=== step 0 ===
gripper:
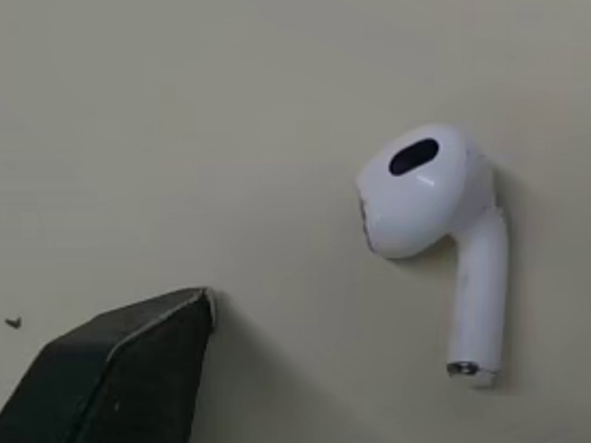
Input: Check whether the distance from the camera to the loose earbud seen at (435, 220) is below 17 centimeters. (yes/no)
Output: yes
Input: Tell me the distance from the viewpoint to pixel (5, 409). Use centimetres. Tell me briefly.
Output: That's 7.1 centimeters.
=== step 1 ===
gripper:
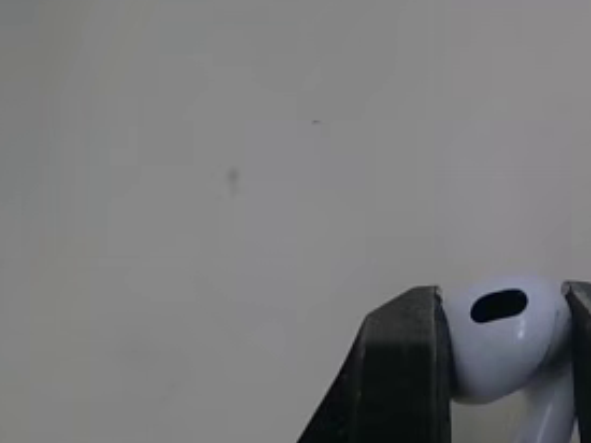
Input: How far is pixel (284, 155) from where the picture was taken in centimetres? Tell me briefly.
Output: I'd estimate 13.7 centimeters.
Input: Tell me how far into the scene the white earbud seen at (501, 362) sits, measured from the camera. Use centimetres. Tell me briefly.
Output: Roughly 8.8 centimeters.
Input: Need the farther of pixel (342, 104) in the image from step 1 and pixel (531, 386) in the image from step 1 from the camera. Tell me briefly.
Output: Pixel (342, 104) in the image from step 1 is more distant.
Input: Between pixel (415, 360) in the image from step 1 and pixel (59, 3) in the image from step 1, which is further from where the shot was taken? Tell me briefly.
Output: The more distant is pixel (59, 3) in the image from step 1.
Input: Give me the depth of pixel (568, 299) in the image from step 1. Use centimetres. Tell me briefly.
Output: It's roughly 9.2 centimeters from the lens.
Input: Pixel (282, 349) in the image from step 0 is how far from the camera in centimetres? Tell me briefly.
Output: It's 10.4 centimeters away.
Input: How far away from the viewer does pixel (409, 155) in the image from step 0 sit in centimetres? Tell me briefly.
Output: Estimated at 10.1 centimeters.
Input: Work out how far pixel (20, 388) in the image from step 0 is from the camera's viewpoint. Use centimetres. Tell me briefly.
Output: Approximately 7.4 centimeters.
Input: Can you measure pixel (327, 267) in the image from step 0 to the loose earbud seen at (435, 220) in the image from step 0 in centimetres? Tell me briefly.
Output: Around 1.6 centimeters.
